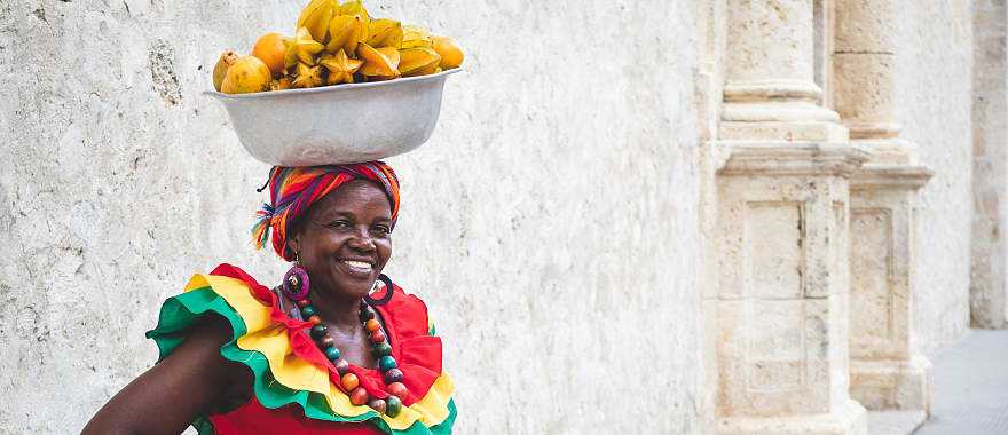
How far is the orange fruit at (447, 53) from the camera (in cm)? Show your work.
Edges: (447, 36), (447, 70)
Physical size ≈ 5.0 cm
Size in pixels = 70 - 36 = 34 px
Focal length ≈ 1440 px
Depth = focal length × physical size / size in pixels = 1440 × 5.0 / 34 = 211.8 cm
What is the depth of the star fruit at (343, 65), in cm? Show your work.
Edges: (318, 63), (363, 63)
Physical size ≈ 6.1 cm
Size in pixels = 363 - 318 = 45 px
Depth = focal length × physical size / size in pixels = 1440 × 6.1 / 45 = 195.2 cm
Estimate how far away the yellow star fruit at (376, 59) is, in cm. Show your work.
Edges: (361, 58), (399, 58)
Physical size ≈ 5.3 cm
Size in pixels = 399 - 361 = 38 px
Depth = focal length × physical size / size in pixels = 1440 × 5.3 / 38 = 200.8 cm
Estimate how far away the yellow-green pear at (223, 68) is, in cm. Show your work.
Edges: (233, 51), (214, 88)
Physical size ≈ 5.9 cm
Size in pixels = √((233 - 214)² + (88 - 51)²) = 42 px
Depth = focal length × physical size / size in pixels = 1440 × 5.9 / 42 = 202.3 cm
